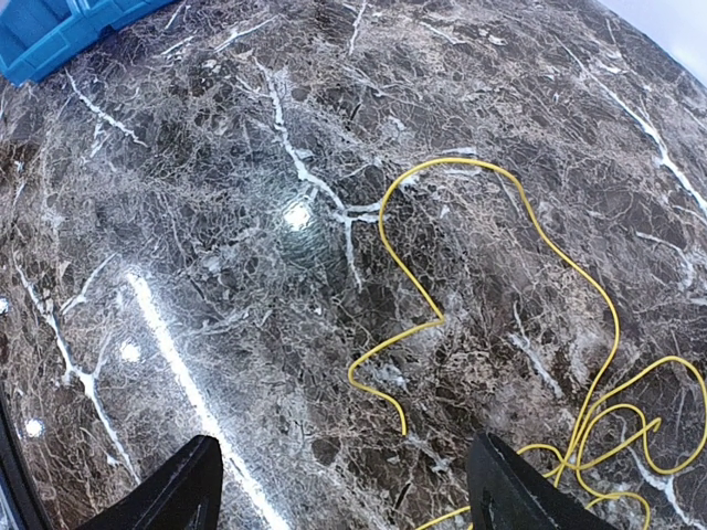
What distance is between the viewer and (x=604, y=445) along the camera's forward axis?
164 millimetres

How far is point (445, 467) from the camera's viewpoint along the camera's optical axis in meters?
0.178

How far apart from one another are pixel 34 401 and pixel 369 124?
1.124 ft

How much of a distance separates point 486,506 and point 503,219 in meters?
0.174

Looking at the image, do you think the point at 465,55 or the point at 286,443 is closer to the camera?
the point at 286,443

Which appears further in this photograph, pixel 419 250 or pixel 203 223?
pixel 203 223

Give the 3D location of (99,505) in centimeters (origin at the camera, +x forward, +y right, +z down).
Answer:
(19.2, -17.2, 16.9)

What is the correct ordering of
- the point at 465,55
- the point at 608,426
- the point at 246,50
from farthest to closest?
the point at 246,50
the point at 465,55
the point at 608,426

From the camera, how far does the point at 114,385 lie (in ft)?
0.718

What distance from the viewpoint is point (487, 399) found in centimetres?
18.6

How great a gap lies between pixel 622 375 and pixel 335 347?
0.173 metres

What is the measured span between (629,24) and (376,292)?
0.385m

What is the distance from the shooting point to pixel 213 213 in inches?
9.74

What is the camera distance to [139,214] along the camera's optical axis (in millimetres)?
259

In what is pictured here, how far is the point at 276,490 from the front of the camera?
0.186 m

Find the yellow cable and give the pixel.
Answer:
[526, 204]

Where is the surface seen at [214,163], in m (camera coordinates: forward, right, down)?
(0.261, -0.094, -0.075)

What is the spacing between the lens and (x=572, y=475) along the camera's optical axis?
0.163m
